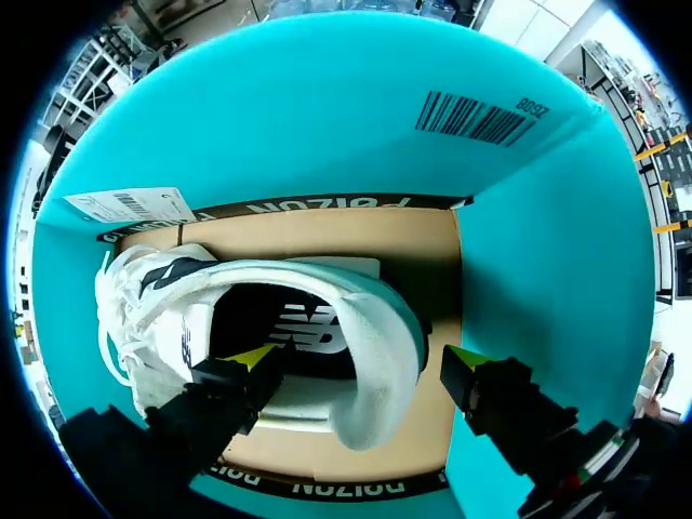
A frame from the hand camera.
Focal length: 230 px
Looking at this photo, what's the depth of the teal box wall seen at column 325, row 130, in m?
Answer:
0.069 meters.
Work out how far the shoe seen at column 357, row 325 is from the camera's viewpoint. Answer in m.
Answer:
0.067 meters.
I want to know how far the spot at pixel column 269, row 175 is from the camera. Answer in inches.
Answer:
4.0 inches.
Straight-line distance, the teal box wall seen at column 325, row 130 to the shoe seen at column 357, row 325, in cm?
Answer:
6.7 centimeters.
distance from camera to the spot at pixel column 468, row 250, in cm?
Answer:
15.6 centimeters.
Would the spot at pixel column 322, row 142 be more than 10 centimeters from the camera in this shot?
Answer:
No.
